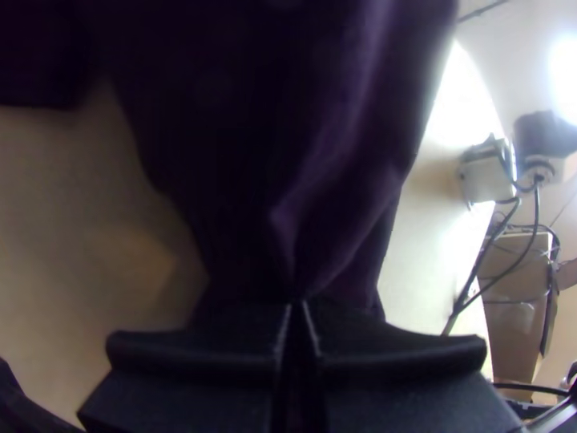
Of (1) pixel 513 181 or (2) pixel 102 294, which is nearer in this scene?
(2) pixel 102 294

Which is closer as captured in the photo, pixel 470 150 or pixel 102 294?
pixel 102 294

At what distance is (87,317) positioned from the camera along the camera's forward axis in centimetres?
10.4

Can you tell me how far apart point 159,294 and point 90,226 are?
0.049 metres

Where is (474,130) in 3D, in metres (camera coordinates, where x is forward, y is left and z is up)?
(0.335, -0.281, 0.132)

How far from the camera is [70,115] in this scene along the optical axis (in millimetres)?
106

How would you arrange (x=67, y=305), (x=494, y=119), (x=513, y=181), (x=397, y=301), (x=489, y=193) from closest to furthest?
(x=67, y=305)
(x=397, y=301)
(x=513, y=181)
(x=489, y=193)
(x=494, y=119)

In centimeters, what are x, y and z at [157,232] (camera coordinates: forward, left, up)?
(12.7, 6.5, -0.8)

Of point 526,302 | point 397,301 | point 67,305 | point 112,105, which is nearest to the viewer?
point 67,305

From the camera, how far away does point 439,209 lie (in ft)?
0.821

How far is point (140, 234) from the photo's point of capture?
0.403 ft

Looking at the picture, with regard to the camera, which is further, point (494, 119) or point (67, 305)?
point (494, 119)

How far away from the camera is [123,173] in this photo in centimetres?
12.1

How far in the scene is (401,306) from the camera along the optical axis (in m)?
0.207

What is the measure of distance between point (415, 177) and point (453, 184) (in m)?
0.079

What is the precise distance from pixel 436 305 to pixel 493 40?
1133mm

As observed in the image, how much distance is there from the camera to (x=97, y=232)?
112 millimetres

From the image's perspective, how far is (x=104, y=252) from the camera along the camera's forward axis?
11.3 centimetres

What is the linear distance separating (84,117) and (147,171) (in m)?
0.050

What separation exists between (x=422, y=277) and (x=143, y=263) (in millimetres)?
222

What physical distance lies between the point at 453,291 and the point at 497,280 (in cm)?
60.1

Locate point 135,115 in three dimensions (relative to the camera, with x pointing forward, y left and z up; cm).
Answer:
(12.4, 8.2, 5.4)

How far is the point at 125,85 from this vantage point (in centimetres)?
12.0
